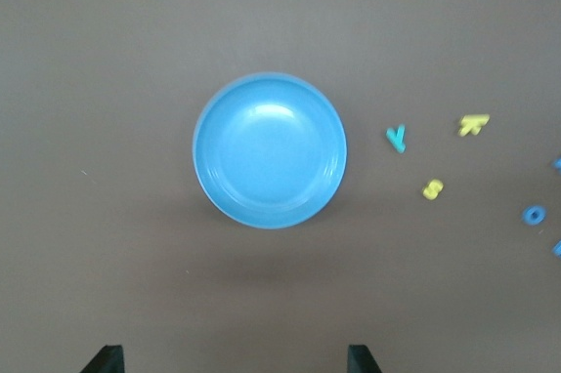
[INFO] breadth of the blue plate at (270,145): 197mm
